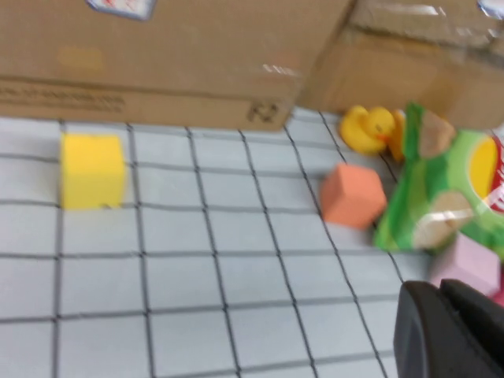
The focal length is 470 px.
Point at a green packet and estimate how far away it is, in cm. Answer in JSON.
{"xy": [449, 193], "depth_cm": 35.5}
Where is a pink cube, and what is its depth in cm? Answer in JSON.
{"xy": [468, 261], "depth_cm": 35.6}
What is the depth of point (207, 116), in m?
0.39
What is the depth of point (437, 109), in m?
0.53
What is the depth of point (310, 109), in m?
0.48
